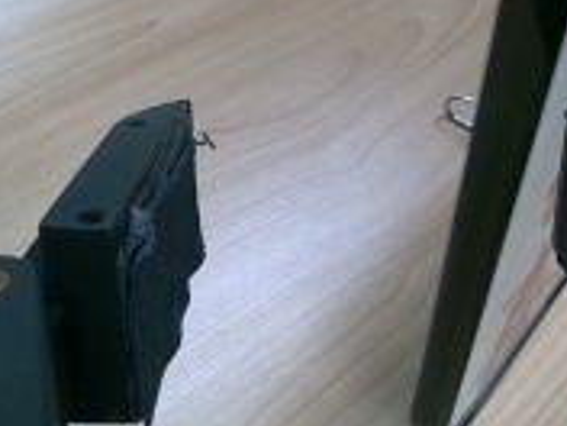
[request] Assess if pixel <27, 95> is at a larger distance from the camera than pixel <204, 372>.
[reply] Yes.
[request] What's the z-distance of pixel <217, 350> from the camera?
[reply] 23.8 cm.
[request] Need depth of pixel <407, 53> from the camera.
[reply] 32.9 cm.
